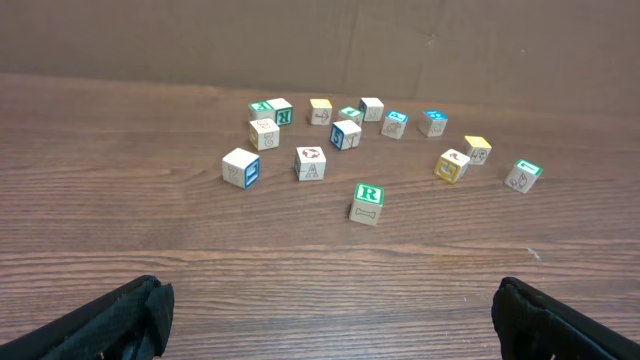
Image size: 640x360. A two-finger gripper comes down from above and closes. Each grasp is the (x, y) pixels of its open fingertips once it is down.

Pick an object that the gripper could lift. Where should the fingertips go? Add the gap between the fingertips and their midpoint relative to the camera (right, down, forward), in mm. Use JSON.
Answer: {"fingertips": [[433, 162], [468, 181]], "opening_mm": 52, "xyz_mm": [175, -12, 438]}

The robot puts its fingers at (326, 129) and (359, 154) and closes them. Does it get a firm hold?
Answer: Yes

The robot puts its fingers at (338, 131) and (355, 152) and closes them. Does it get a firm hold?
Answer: Yes

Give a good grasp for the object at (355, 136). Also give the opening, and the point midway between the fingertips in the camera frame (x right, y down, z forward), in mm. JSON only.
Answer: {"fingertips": [[323, 136], [365, 144]], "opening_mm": 62, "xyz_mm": [33, -57, 466]}

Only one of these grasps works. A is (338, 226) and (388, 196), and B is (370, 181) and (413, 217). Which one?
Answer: A

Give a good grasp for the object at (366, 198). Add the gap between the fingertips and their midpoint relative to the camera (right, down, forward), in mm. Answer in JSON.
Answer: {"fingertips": [[341, 204], [388, 215]], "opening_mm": 52, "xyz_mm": [47, 32, 354]}

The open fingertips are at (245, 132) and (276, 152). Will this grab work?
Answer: Yes

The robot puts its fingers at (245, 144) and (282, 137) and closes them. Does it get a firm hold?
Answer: Yes

